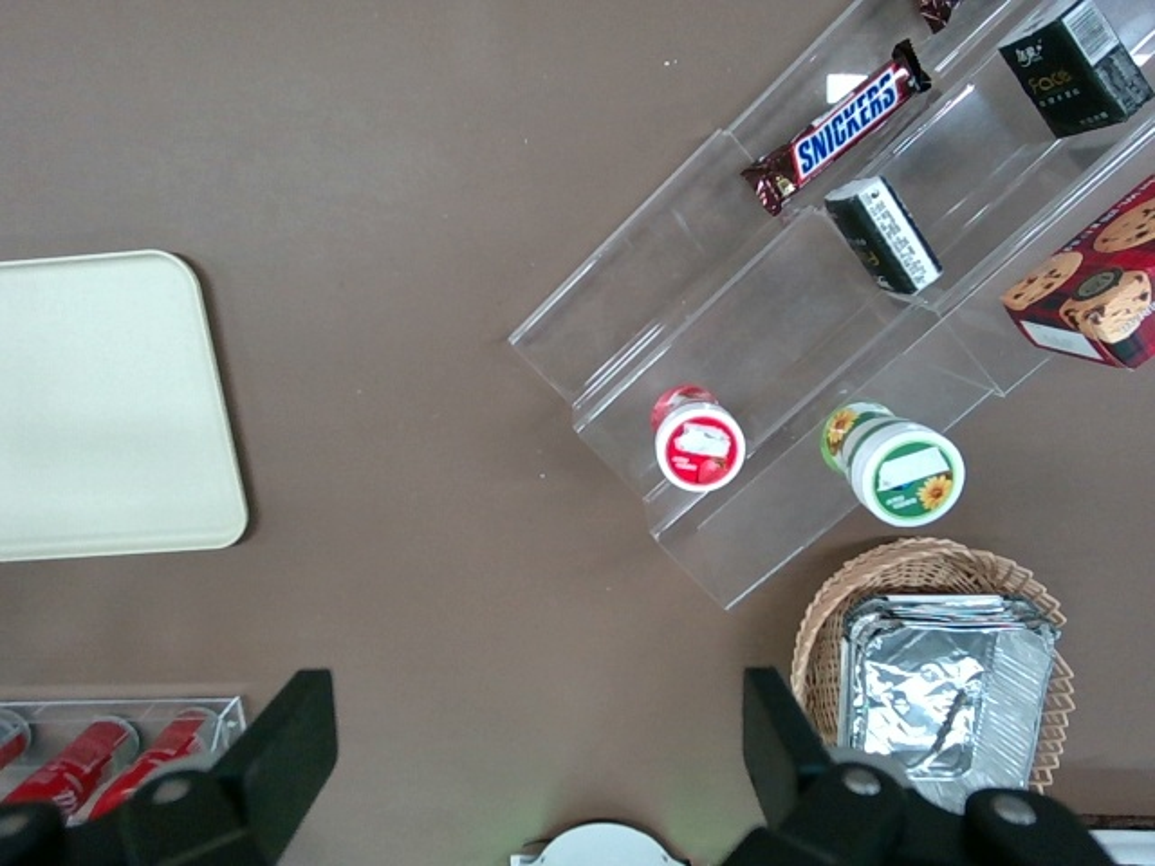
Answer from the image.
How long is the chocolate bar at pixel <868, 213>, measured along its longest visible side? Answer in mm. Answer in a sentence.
The physical length of the chocolate bar at pixel <868, 213> comes to roughly 77 millimetres.
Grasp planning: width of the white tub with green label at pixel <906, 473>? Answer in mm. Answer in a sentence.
The white tub with green label at pixel <906, 473> measures 50 millimetres across.
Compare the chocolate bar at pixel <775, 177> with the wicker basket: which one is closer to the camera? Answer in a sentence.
Of the chocolate bar at pixel <775, 177> and the wicker basket, the lower depth value goes to the chocolate bar.
